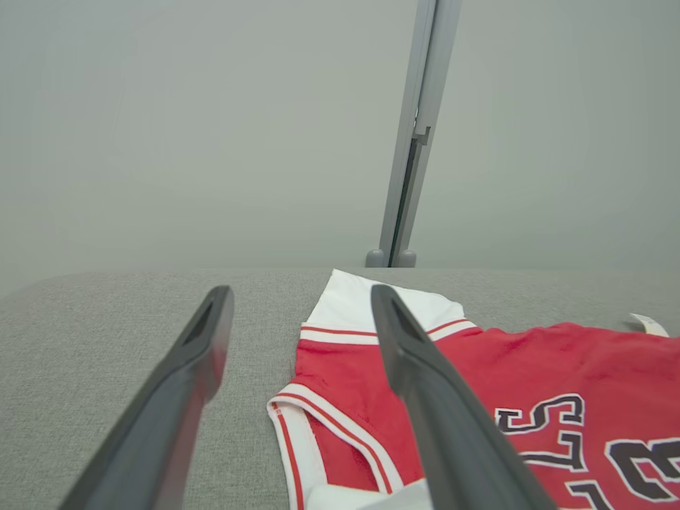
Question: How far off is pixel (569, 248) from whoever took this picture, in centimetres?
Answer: Approximately 87.2 cm.

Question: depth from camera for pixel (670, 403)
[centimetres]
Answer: Approximately 26.8 cm.

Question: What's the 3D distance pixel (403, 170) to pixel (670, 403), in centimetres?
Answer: Approximately 56.5 cm.

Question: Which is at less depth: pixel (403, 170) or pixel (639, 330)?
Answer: Pixel (639, 330).

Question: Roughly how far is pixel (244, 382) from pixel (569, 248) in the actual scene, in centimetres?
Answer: Approximately 88.1 cm.

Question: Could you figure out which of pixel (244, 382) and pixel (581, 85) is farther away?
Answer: Pixel (581, 85).

